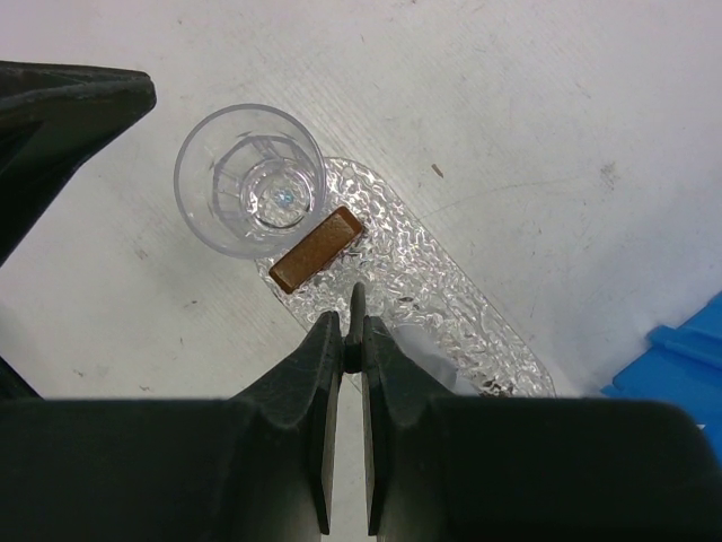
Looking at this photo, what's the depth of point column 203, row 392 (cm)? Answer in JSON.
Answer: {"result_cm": 34.4}
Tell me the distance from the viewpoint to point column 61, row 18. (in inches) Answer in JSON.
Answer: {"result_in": 12.6}
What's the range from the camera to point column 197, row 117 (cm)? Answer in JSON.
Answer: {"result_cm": 32.7}
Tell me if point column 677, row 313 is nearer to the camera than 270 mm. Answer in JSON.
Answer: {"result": false}
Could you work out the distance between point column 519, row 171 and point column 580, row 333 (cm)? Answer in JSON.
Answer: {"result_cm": 13.4}
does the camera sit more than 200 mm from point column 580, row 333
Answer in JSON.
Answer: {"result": true}
